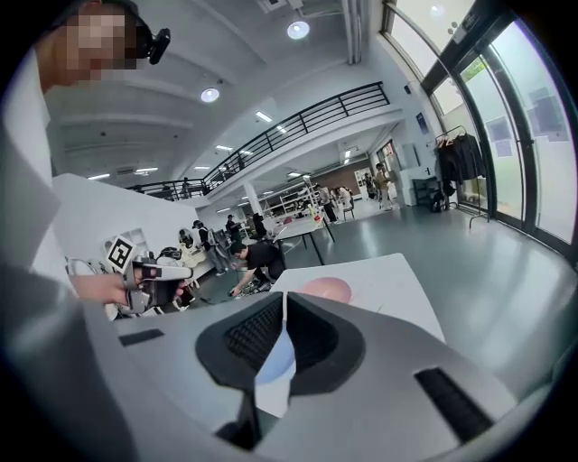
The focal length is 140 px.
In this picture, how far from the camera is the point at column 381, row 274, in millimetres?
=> Around 513 millimetres.
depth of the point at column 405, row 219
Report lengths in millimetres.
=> 2567 millimetres or so.
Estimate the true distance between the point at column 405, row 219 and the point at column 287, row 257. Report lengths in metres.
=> Approximately 2.887 metres.
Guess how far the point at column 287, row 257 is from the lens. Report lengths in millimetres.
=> About 3065 millimetres.
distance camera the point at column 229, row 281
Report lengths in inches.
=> Roughly 110.2 inches from the viewpoint.
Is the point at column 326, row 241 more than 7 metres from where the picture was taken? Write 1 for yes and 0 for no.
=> 0
